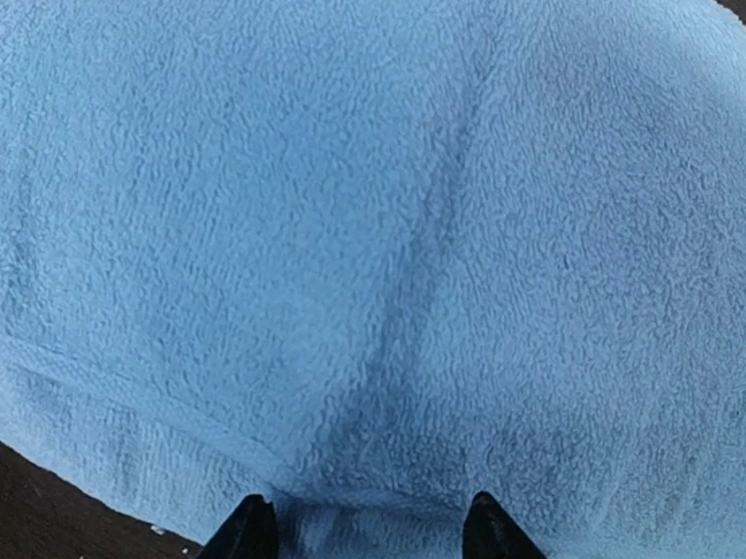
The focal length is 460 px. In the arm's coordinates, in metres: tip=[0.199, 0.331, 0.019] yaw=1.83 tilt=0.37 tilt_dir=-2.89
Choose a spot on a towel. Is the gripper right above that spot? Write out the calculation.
Towel: pixel (362, 241)
Going straight down, the gripper lands at: (368, 506)
Gap right in the picture ~ -0.001 m
Gap up in the picture ~ 0.060 m
Picture right, in the arm's axes = (cos(yaw), sin(yaw)) = (cos(1.83), sin(1.83)) = (-0.256, 0.967)
Picture up, in the arm's axes = (-sin(yaw), cos(yaw)) = (-0.967, -0.256)
Move = gap right * picture right + gap up * picture up = -0.001 * (-0.256, 0.967) + 0.060 * (-0.967, -0.256) = (-0.058, -0.016) m
Goal = tip + move = (0.199, 0.331) + (-0.058, -0.016) = (0.141, 0.315) m
Length of the move = sqrt((-0.058)**2 + (-0.016)**2) = 0.060 m
Lined up (within 0.02 m)? 0.060 >= 0.02, so no
